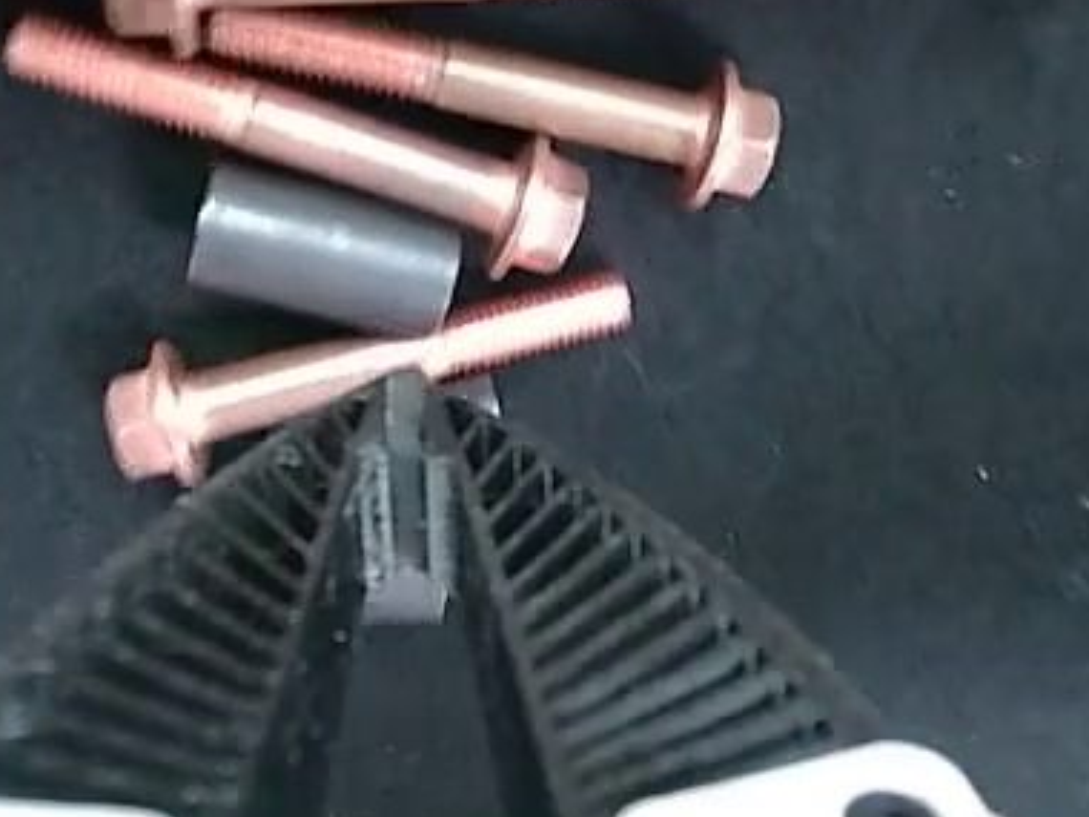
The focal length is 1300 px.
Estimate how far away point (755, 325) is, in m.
0.18
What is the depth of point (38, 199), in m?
0.17
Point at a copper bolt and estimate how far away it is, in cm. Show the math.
Pixel: (523, 202)
Edge pixels: (90, 102), (580, 221)
Span in the image = sqrt((580 - 90)^2 + (221 - 102)^2) = 504 px
Real span ≈ 6.2 cm
Distance from the camera = focal length * real span / span in the image = 1300 * 6.2 / 504 = 16.0 cm
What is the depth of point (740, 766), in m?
0.08
